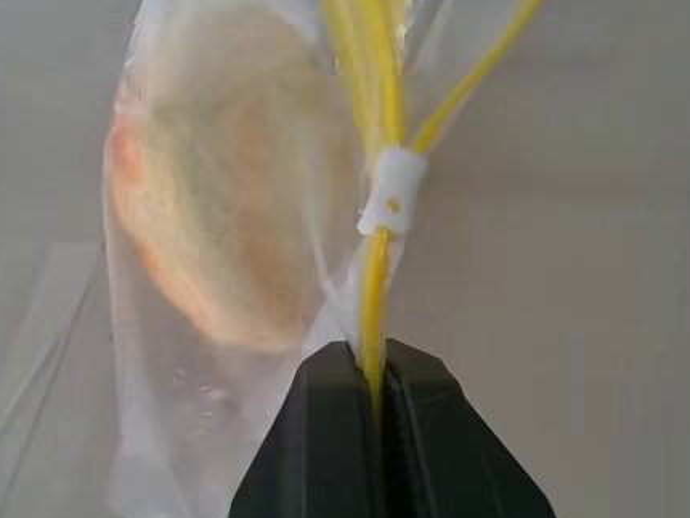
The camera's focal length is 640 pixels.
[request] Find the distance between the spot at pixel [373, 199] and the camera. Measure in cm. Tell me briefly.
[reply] About 9cm.
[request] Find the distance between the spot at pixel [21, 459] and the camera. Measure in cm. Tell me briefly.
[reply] About 24cm.
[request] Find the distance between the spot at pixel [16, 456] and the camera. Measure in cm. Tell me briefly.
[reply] About 24cm.
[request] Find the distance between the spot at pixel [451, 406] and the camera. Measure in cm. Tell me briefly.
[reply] About 7cm.
